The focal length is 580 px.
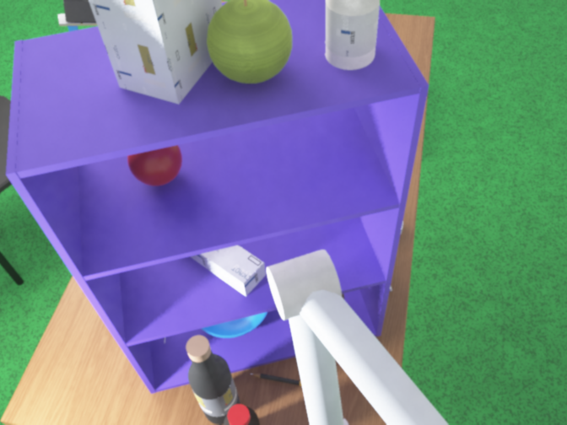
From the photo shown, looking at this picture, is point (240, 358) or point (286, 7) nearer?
point (286, 7)

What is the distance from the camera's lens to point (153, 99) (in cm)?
55.9

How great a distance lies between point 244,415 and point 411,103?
1.572 ft

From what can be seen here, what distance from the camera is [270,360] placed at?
3.154 ft

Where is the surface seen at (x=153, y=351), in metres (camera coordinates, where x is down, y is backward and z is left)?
(0.237, -0.982, 0.223)

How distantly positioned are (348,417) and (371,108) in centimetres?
49.1

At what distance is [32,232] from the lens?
92.23 inches

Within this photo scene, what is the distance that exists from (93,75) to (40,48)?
83mm

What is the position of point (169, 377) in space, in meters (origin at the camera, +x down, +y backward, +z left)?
(0.274, -0.952, 0.189)

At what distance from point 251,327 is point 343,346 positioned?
1.464 feet

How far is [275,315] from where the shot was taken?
3.317ft

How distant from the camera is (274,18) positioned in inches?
20.29

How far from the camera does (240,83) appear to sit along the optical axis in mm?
566

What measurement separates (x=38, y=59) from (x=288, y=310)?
37.2 centimetres

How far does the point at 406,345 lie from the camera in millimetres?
1967

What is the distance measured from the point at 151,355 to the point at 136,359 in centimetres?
13.3

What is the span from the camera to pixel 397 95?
1.807 feet

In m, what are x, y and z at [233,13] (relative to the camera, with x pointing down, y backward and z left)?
(-0.177, -0.512, 0.045)

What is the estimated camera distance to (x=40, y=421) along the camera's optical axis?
3.041 ft
